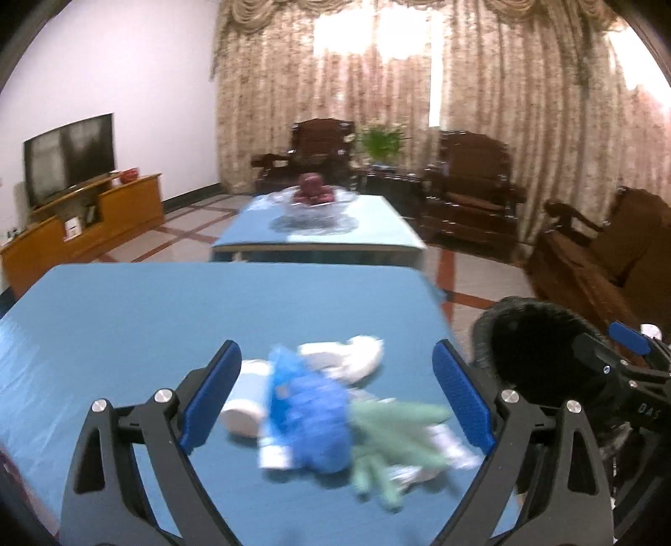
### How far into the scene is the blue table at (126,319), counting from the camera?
~34.7 centimetres

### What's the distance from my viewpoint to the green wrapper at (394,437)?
~18.4 centimetres

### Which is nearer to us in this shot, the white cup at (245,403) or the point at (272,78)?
the white cup at (245,403)

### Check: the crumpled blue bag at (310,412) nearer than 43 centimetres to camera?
yes

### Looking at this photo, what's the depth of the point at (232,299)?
~42.6 centimetres

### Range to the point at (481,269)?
~161.2 centimetres

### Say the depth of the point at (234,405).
~20.1 centimetres

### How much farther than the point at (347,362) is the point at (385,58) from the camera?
~169.3 centimetres

